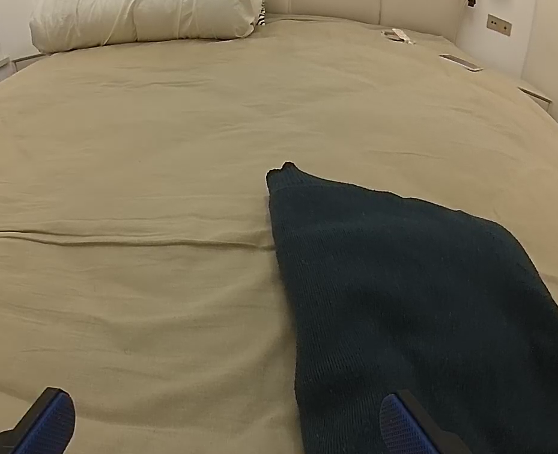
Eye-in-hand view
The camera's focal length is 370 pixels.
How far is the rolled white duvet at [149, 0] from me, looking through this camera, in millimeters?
976 millimeters

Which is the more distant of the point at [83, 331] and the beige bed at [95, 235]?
the beige bed at [95, 235]

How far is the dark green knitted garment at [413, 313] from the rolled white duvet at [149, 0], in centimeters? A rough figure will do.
119 centimeters

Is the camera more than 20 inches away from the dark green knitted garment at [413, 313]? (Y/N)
N

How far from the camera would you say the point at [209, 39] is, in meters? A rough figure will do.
1.05 meters

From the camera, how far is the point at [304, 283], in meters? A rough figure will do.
0.23 meters

